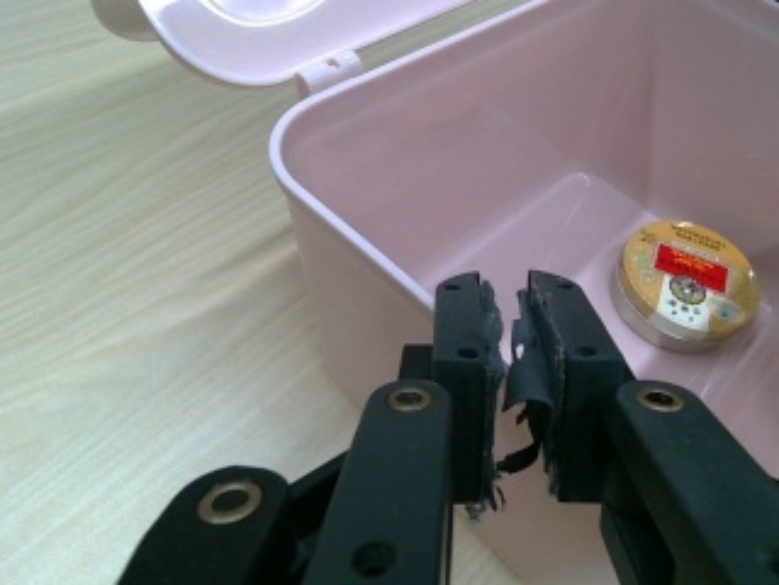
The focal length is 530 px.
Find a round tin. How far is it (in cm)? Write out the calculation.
Position in the image: (685, 283)
Edges: (632, 236), (731, 334)
Size in pixels = √((731 - 632)² + (334 - 236)²) = 139 px
Real size ≈ 6.8 cm
Distance from the camera = focal length · real size / size in pixels = 530 · 6.8 / 139 = 25.9 cm
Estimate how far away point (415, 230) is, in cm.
23.7
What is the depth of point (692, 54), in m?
0.25
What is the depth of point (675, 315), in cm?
24.9
